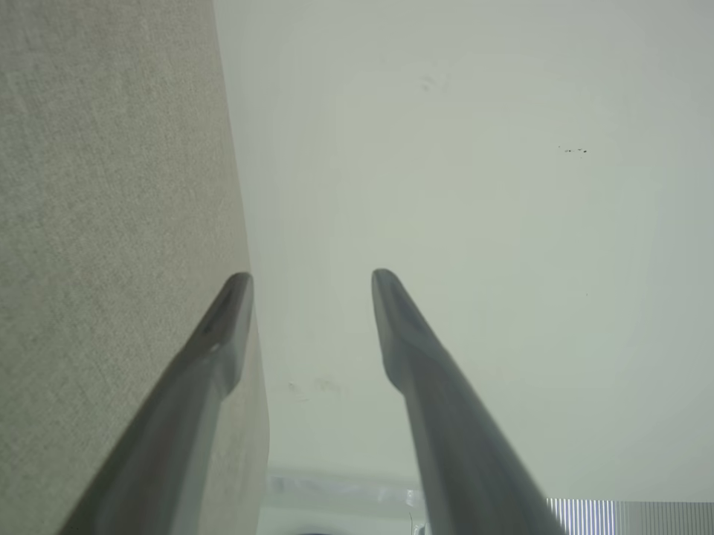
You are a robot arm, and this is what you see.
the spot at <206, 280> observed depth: 0.299 m.
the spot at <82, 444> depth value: 0.163 m.
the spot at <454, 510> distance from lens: 0.061 m.
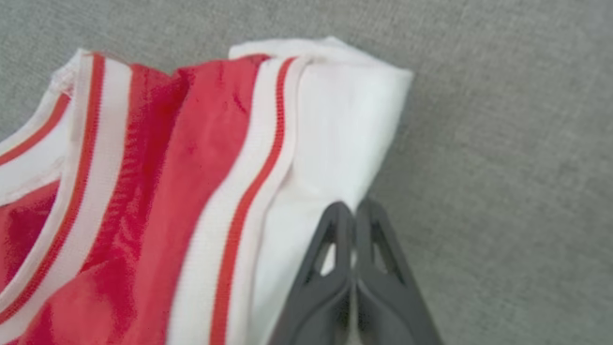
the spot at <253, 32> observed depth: 0.167 m.
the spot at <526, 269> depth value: 0.121 m.
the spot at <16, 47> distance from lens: 0.207 m.
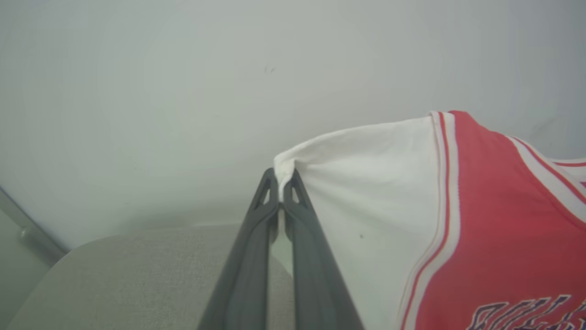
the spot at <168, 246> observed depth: 0.390 m.
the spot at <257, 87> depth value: 0.431 m.
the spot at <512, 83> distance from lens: 0.452 m.
